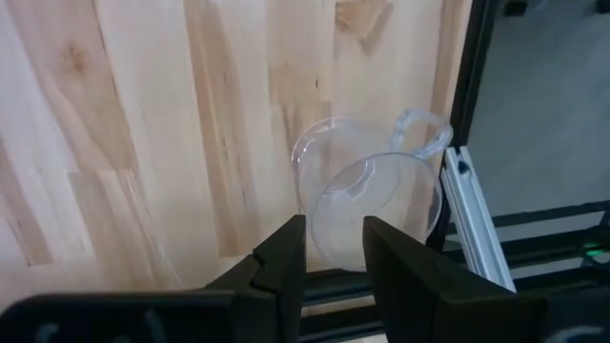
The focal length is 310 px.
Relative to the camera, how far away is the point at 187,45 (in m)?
0.18

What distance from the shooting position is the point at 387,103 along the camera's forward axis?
228 millimetres

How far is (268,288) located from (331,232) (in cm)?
20.9

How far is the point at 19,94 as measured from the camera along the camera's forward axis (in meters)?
0.17

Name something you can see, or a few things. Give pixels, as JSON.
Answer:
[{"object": "glass cup", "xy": [366, 194]}]

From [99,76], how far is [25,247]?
0.13 m

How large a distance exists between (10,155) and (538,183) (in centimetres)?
42.6

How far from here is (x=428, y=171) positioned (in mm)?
262

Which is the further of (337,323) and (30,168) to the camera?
(337,323)

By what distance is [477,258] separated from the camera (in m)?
0.23

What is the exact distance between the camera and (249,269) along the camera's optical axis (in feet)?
0.22

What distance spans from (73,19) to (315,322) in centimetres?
28.3

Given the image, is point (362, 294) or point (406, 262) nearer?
point (406, 262)

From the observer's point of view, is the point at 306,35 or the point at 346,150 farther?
the point at 346,150

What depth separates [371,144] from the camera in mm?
239

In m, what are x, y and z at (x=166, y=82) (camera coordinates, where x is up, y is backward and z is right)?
(0.057, -0.189, -0.087)

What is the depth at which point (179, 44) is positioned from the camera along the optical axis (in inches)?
7.16

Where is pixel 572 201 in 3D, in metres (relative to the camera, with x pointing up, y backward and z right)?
(-0.029, -0.328, 0.285)
